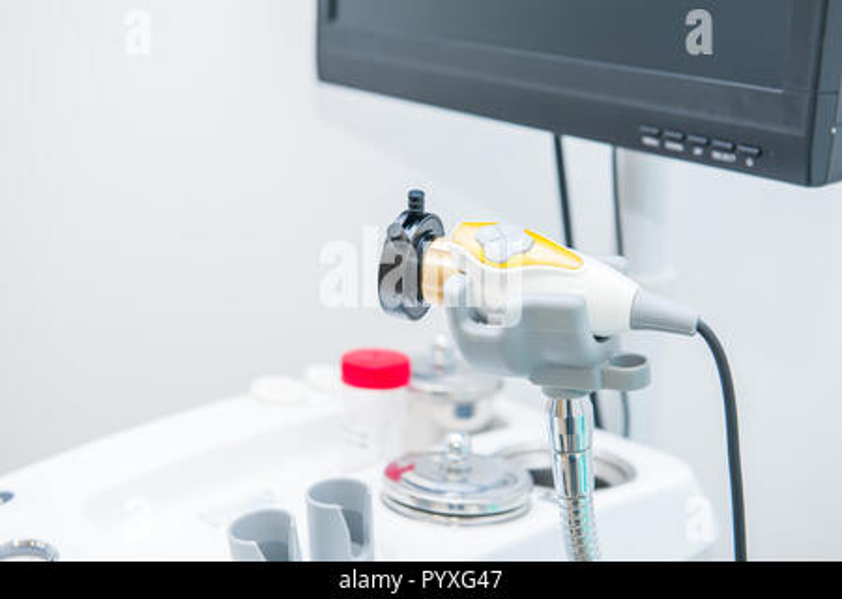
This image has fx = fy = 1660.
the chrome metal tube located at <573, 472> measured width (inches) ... 0.8
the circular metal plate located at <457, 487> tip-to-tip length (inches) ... 4.0
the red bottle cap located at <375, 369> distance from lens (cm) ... 126.0
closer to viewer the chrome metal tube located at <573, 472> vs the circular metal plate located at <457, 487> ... chrome metal tube
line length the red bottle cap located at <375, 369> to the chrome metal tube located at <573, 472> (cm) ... 37.6
